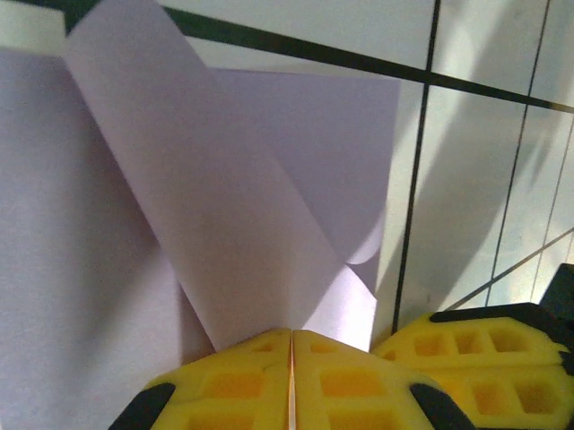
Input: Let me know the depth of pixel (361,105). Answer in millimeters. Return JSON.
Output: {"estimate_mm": 96}
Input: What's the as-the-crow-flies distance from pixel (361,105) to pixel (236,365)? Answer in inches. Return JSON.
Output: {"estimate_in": 2.8}
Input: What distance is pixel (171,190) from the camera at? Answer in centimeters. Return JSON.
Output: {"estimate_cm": 6.4}
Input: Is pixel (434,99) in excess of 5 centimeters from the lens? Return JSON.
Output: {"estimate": true}
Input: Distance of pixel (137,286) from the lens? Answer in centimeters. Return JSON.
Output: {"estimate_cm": 6.7}
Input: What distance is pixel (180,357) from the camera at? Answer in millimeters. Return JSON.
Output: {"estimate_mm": 77}
